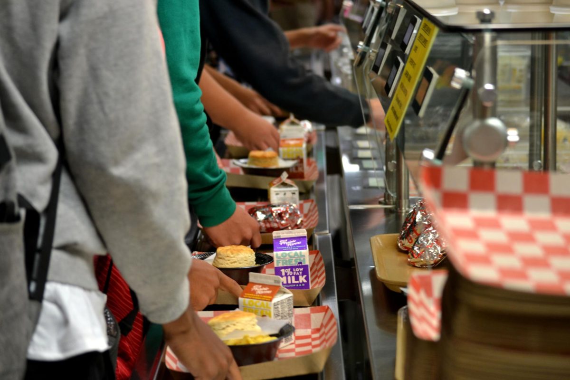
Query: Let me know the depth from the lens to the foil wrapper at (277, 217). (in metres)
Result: 1.871 m.
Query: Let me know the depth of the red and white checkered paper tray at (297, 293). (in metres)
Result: 1.564 m.
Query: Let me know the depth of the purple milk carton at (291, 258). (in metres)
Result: 1.613 m.
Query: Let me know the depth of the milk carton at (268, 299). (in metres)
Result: 1.485 m.
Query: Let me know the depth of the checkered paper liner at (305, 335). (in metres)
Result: 1.484 m.
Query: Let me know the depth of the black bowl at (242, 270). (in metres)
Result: 1.632 m.
